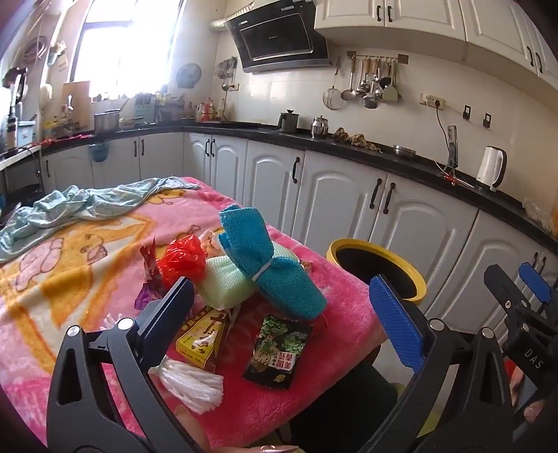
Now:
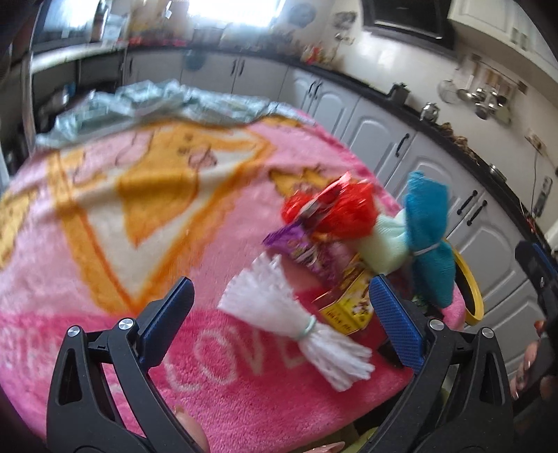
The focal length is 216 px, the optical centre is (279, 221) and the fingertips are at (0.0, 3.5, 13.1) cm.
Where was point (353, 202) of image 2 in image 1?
[172, 258]
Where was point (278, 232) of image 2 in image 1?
[139, 297]
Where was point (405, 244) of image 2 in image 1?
[242, 274]
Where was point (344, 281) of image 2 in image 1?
[187, 322]
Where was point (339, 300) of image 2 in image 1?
[179, 339]
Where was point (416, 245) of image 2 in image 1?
[247, 272]
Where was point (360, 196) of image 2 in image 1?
[179, 251]
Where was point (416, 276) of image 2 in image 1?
[270, 298]
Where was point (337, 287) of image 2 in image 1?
[181, 328]
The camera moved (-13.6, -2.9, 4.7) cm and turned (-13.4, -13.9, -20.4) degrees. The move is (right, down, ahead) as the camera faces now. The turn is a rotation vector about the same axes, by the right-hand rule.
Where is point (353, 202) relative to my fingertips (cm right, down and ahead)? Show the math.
In image 1: (172, 258)
Lens distortion: too large to triangulate
Depth ~ 20.6 cm
Right of the camera ~ 7.4 cm
Down from the camera ~ -1.9 cm
From the fingertips = (right, down, depth) - fingertips = (7.4, -1.9, 20.6) - (0.0, 3.5, 13.1) = (7.4, -5.4, 7.5) cm
Between the fingers? no
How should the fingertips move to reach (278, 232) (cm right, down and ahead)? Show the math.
In image 1: (139, 297)
Lens distortion: too large to triangulate
Depth ~ 23.0 cm
Right of the camera = (x - centre x) * depth / focal length = (278 - 279) * 23.0 / 216 = -0.1 cm
Down from the camera = (y - centre y) * depth / focal length = (232 - 221) * 23.0 / 216 = 1.2 cm
From the fingertips = (right, down, depth) - fingertips = (-0.1, 1.2, 23.0) - (0.0, 3.5, 13.1) = (-0.1, -2.3, 9.9) cm
Between the fingers? no
